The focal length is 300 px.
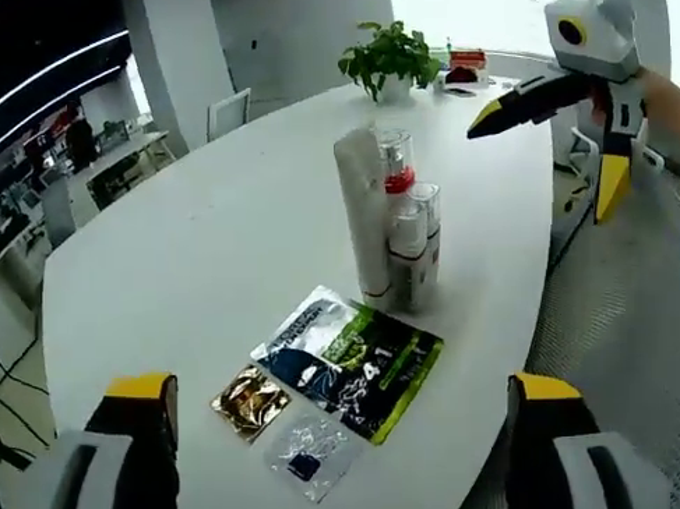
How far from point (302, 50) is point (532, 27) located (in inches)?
86.69

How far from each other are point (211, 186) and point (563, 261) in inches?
29.00

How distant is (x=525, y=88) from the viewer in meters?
0.195

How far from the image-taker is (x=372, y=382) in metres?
0.245

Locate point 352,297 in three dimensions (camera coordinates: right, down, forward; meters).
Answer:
(0.014, 0.048, 0.328)

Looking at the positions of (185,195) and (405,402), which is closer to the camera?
(405,402)

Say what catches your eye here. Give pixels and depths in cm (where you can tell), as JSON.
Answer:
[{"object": "gold sachet", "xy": [249, 402], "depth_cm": 24.8}, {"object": "small clear sachet", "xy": [303, 452]}, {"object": "red-collared pump bottle", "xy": [397, 170], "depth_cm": 25.3}, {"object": "tall white tube", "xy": [363, 212], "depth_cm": 22.2}, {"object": "mesh chair", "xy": [629, 331]}, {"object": "white tabletop", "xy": [168, 262], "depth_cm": 45.1}]

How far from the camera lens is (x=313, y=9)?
211.3cm

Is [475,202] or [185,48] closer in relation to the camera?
[475,202]

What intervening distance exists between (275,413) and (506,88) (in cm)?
159.8

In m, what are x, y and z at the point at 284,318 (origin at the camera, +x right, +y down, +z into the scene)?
(-0.062, 0.072, 0.322)

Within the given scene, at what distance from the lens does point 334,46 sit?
2.317 meters

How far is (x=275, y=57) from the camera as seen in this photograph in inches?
105.05

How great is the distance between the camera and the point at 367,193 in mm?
217

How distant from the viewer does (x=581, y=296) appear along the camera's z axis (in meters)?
0.239

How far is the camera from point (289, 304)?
0.337m

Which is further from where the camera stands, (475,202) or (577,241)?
(475,202)

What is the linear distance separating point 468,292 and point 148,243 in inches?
23.01
